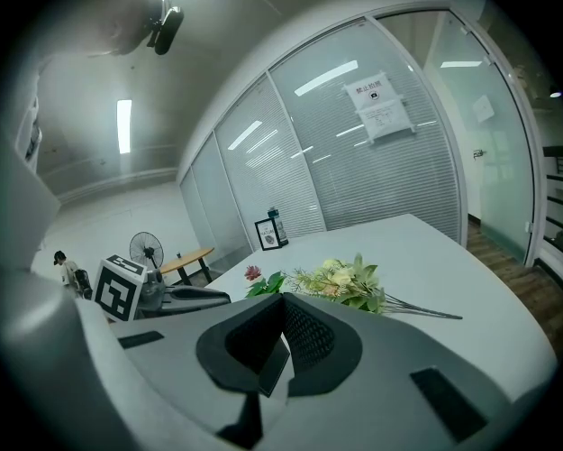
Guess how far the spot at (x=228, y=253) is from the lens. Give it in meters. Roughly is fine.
~2.4 meters

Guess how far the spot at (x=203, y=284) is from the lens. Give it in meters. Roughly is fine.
~2.5 meters

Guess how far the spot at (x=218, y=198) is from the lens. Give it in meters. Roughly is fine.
~2.1 meters

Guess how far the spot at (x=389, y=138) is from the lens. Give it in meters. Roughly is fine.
~0.7 meters

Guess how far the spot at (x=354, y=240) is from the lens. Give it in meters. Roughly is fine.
~0.6 meters

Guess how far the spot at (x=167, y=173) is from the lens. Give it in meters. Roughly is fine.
~2.8 meters

